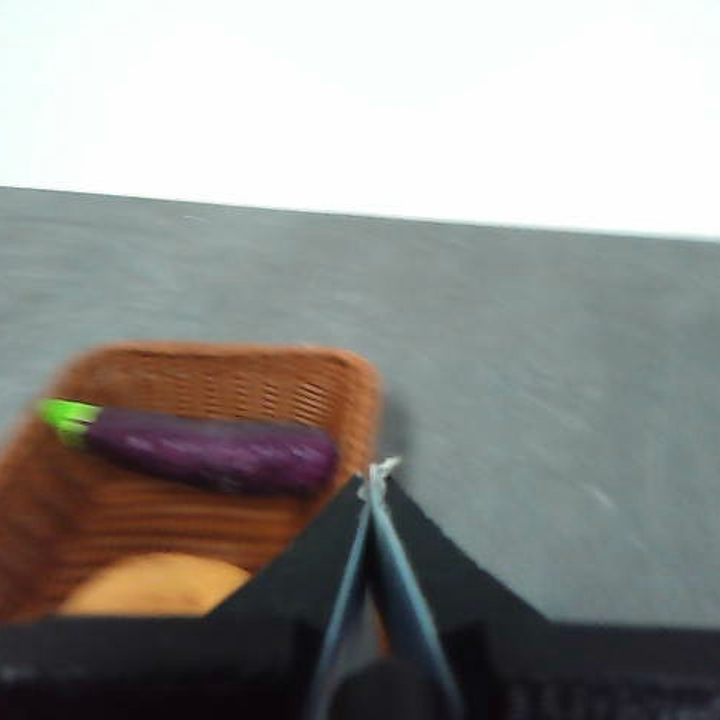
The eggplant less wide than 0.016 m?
Nope.

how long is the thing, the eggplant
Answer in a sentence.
The object referred to as the eggplant is roughly 0.149 m long.

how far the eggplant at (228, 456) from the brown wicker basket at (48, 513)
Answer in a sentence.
The brown wicker basket at (48, 513) lies at a distance from the eggplant at (228, 456) of about 0.105 m.

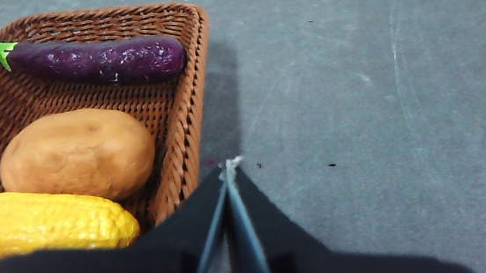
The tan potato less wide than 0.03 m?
Nope.

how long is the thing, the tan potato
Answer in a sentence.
The object referred to as the tan potato is roughly 0.085 m long.

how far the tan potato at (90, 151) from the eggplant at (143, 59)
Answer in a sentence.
The eggplant at (143, 59) lies at a distance from the tan potato at (90, 151) of about 0.097 m.

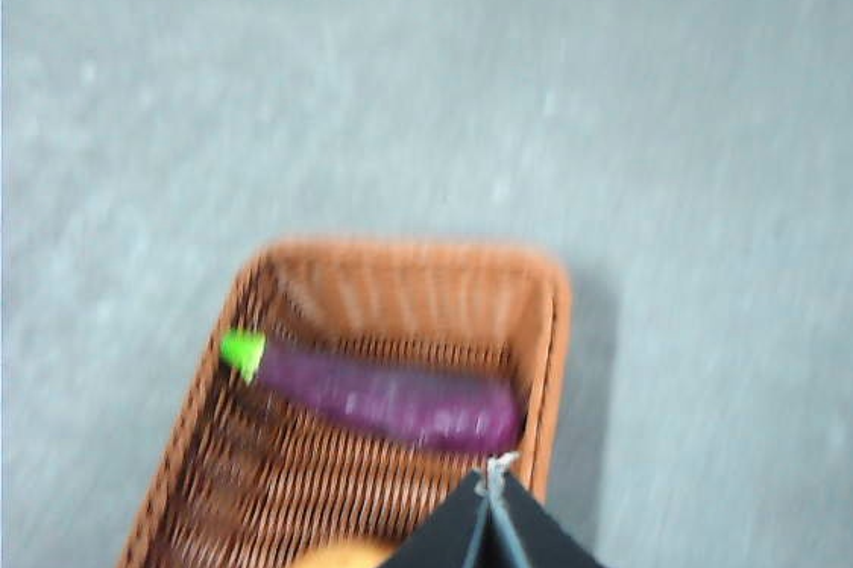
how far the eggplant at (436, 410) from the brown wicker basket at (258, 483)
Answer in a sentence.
The brown wicker basket at (258, 483) lies at a distance from the eggplant at (436, 410) of about 0.119 m.

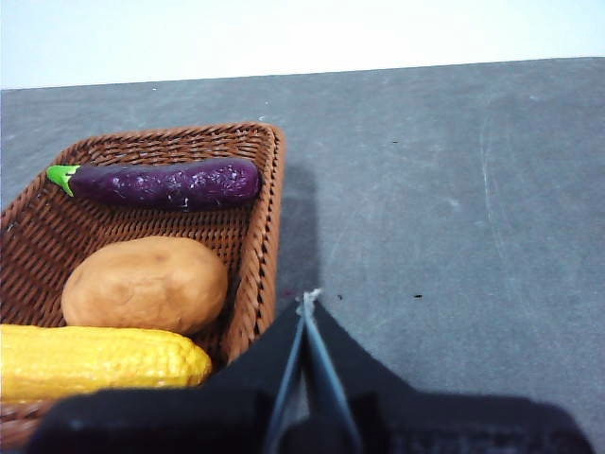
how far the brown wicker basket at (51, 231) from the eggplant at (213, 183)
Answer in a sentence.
The eggplant at (213, 183) lies at a distance from the brown wicker basket at (51, 231) of about 0.125 m.

